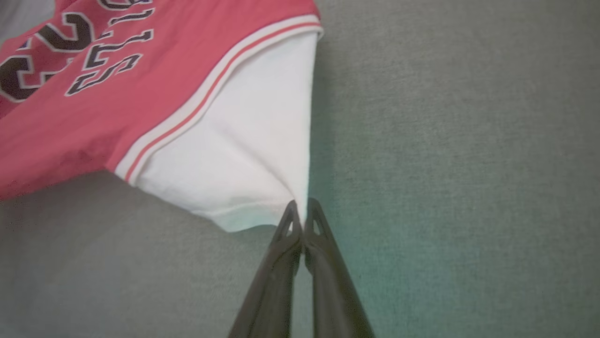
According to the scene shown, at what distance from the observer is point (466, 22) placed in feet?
0.52

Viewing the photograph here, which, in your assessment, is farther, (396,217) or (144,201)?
(144,201)

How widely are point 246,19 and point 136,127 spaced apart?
0.10m

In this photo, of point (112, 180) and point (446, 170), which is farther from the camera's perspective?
point (112, 180)

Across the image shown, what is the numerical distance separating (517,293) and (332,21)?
0.22 meters

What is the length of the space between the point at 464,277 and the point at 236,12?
8.86 inches

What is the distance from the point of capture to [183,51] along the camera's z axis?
0.569ft

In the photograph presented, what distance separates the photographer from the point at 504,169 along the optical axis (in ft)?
0.43

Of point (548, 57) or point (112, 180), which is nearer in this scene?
point (548, 57)

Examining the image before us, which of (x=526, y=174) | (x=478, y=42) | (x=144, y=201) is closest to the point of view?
(x=526, y=174)

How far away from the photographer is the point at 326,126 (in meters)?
0.16

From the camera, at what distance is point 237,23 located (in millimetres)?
157

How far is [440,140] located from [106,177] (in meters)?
0.26

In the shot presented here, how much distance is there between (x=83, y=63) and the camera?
0.653 ft

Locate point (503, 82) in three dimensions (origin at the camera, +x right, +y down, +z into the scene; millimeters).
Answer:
(130, -67, 142)

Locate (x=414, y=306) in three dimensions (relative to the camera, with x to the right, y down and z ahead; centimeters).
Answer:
(6.7, 6.9, 13.2)

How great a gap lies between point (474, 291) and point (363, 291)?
0.06 metres

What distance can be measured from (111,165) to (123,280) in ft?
0.31

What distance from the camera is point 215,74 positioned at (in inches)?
6.05

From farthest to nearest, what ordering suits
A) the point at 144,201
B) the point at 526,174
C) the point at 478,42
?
1. the point at 144,201
2. the point at 478,42
3. the point at 526,174

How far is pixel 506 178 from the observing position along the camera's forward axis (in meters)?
0.13

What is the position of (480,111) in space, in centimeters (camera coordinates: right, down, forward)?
(11.3, -4.8, 14.1)

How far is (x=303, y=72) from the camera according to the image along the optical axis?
0.458ft
